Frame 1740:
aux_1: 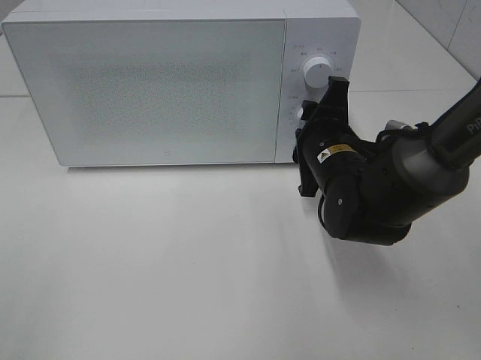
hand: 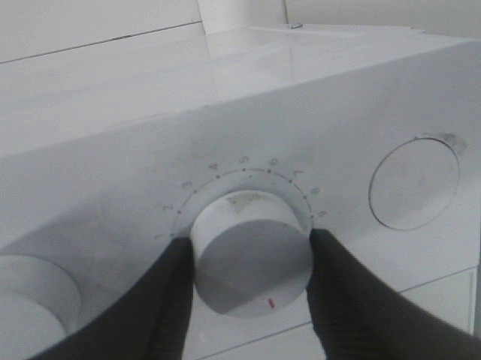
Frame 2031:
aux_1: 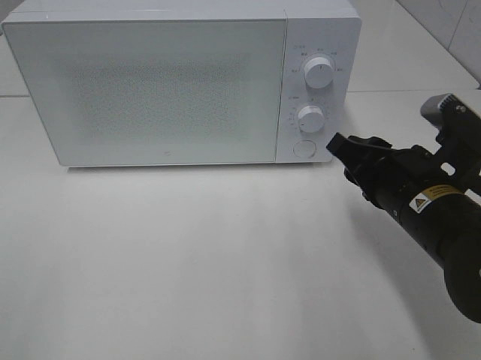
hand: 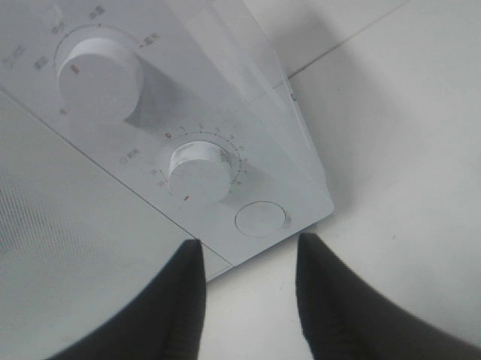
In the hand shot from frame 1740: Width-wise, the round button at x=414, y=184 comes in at 3.5 cm.
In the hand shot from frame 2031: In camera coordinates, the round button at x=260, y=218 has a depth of 26.0 cm.
